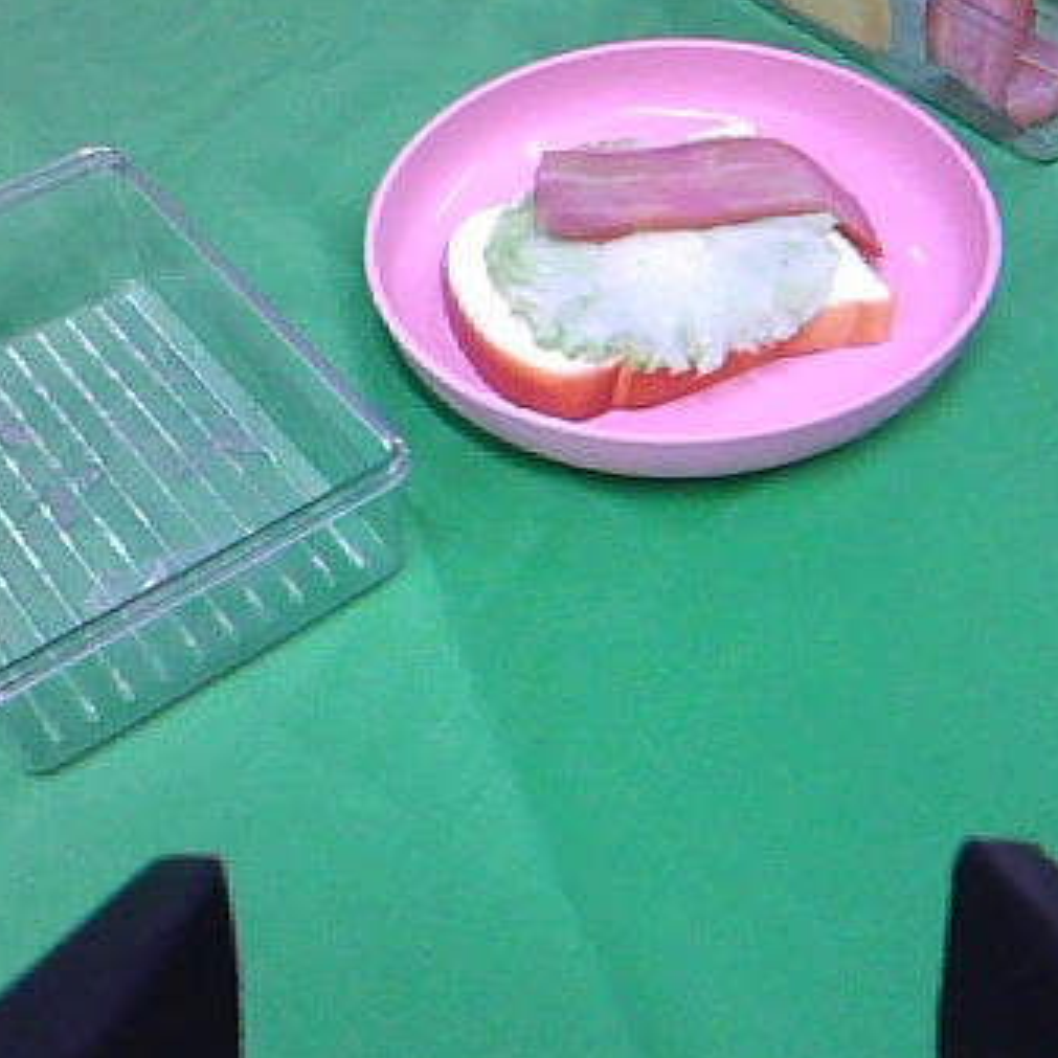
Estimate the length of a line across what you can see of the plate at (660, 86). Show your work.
Real size ≈ 20.8 cm
Opposite edges: (365, 257), (999, 257)
Size in the image = 999 - 365 = 634 px
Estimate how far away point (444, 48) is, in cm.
64.9
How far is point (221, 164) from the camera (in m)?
0.601
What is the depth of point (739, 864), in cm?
39.6
